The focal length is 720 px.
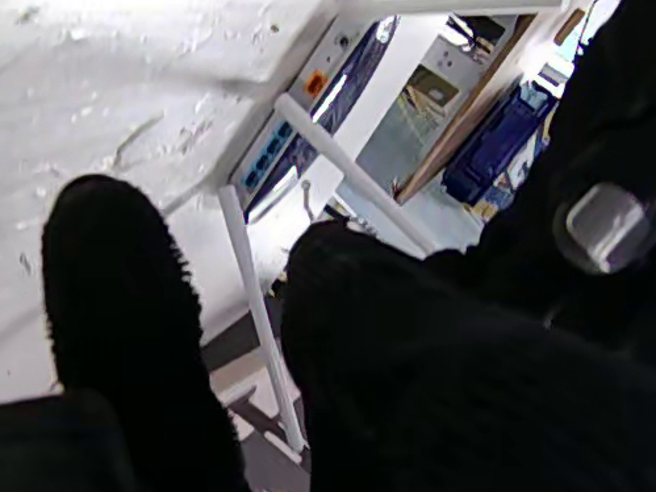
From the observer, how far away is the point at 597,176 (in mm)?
152

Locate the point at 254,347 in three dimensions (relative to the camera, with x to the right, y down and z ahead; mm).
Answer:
(-108, 145, 1016)

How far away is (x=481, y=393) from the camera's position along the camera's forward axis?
6.5 cm

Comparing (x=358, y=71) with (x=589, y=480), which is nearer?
(x=589, y=480)

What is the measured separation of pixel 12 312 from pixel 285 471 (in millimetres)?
556

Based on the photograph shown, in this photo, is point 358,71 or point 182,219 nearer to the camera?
point 182,219

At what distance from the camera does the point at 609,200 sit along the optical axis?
15.0 cm

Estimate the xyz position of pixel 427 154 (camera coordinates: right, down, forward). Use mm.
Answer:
(271, -256, 2086)

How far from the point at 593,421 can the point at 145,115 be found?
1.080 ft

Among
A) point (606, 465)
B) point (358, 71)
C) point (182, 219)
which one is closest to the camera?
point (606, 465)

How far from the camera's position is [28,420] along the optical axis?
63mm

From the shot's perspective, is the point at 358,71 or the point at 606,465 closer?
the point at 606,465

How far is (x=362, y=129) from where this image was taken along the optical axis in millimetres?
841

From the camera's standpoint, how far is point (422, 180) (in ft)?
6.873

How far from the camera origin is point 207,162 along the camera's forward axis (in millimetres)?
480

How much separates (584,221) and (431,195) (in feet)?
7.234

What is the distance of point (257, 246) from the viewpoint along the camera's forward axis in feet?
2.511

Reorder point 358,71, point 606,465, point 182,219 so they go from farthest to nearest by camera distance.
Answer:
point 358,71, point 182,219, point 606,465

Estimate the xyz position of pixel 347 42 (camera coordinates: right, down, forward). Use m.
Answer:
(0.012, -0.142, 0.513)

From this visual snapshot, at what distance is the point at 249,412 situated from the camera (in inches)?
35.71

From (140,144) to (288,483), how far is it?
58.1 centimetres

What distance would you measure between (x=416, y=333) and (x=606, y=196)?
9.2cm
